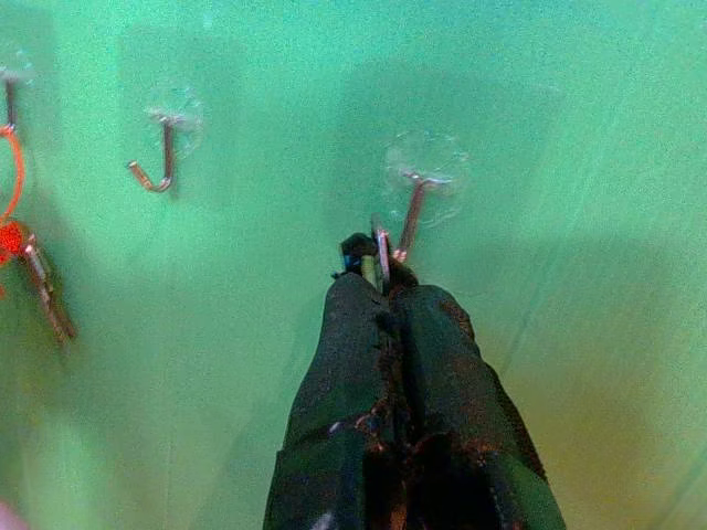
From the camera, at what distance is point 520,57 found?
0.089m

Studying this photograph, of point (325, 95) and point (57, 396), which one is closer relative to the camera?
point (325, 95)

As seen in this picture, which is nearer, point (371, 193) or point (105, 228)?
point (371, 193)

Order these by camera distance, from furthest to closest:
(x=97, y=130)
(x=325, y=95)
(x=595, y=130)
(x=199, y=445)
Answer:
(x=199, y=445), (x=97, y=130), (x=325, y=95), (x=595, y=130)

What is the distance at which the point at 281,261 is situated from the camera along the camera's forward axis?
0.133 m

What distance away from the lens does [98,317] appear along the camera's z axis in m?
0.188

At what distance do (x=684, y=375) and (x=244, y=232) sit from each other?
0.378 feet

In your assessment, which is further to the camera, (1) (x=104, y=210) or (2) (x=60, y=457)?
(2) (x=60, y=457)

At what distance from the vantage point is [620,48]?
0.081 meters

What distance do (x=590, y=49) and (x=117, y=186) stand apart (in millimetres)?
150

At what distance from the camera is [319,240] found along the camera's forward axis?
12.4cm

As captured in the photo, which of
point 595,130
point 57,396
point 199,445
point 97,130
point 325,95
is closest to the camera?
point 595,130

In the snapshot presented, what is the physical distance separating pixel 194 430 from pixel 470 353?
0.139 meters

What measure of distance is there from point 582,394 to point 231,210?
0.350ft

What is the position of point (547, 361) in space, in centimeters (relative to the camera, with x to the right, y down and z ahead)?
(4.5, 2.3, 10.3)

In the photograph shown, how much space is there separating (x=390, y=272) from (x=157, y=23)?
101 millimetres

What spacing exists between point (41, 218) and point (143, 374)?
0.079 meters

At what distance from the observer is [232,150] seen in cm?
13.1

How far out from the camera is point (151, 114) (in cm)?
14.2

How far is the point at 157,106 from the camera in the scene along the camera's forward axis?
0.460 feet

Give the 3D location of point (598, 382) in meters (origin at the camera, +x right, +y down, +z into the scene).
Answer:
(0.054, 0.027, 0.099)

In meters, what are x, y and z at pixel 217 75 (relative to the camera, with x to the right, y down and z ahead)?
(-0.039, -0.052, 0.127)

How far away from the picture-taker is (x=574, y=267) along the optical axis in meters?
0.095
